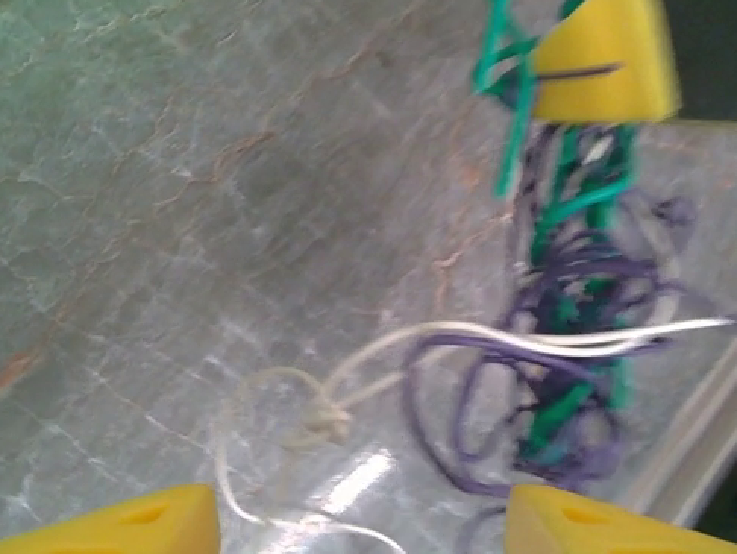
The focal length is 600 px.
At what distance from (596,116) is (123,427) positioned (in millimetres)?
159

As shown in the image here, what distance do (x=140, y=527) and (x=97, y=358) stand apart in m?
0.118

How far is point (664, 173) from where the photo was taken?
346 mm

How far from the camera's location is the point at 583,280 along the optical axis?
0.142 metres

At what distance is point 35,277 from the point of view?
17.4 cm

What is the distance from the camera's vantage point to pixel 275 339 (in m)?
0.209

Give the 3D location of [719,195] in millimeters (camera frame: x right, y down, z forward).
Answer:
(217, -50, 372)

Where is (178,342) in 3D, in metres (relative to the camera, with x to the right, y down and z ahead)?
(-0.062, 0.021, 0.192)

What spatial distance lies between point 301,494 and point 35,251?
4.59 inches

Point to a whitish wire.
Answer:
(331, 412)

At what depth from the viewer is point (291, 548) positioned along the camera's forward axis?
0.200 metres

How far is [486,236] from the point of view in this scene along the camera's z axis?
0.880ft

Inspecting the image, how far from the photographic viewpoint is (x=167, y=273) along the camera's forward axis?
19.4 cm

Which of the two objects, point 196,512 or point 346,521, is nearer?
point 196,512

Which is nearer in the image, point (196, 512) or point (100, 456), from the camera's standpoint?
point (196, 512)

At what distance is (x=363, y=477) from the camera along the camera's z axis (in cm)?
21.8

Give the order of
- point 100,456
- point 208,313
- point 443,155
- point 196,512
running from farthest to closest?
point 443,155
point 208,313
point 100,456
point 196,512

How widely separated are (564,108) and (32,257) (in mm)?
155
